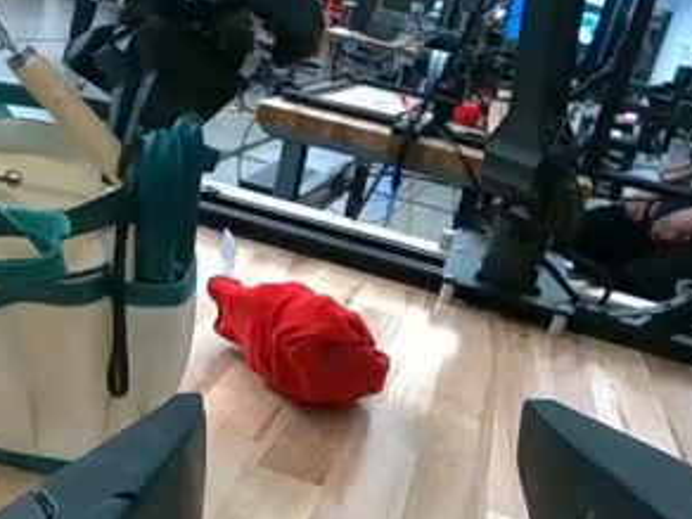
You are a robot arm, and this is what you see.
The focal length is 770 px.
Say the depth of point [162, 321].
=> That's 35.6 centimetres.
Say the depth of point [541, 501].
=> That's 9.8 centimetres.
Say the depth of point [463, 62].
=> That's 158.4 centimetres.
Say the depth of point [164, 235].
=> That's 33.8 centimetres.
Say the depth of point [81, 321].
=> That's 33.1 centimetres.
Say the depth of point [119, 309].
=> That's 33.8 centimetres.
